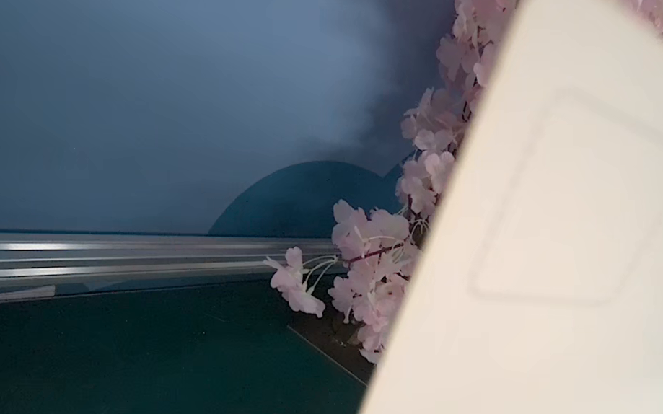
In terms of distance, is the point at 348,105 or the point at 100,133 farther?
the point at 348,105

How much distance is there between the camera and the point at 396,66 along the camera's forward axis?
1.817 feet

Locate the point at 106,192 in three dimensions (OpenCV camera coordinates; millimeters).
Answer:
(-197, -8, 496)

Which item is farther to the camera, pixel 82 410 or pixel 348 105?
pixel 348 105

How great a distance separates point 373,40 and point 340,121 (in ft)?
0.30

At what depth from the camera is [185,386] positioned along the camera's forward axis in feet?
1.66

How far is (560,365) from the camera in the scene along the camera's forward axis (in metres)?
0.05

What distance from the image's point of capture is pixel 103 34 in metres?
0.41

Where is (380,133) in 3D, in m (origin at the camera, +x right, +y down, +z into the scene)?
(0.064, -0.081, 0.611)

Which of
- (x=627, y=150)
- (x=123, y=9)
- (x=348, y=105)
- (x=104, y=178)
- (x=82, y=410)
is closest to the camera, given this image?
(x=627, y=150)

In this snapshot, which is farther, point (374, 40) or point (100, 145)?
point (374, 40)

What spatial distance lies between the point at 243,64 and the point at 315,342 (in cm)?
32.5

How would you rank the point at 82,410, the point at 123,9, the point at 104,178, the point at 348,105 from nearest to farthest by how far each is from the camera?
the point at 123,9 → the point at 82,410 → the point at 104,178 → the point at 348,105

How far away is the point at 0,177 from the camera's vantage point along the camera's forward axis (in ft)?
1.45

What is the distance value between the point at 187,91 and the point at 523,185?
0.46m

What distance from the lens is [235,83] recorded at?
48.3 centimetres

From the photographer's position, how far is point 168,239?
0.52 metres

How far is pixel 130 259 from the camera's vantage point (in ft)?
1.61

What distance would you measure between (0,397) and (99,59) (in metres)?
0.26

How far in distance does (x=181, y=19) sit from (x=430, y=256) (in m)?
0.42

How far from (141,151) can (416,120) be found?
26.7cm

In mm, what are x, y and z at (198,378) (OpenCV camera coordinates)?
(-132, 167, 518)

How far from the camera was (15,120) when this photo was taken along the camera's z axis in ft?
1.38
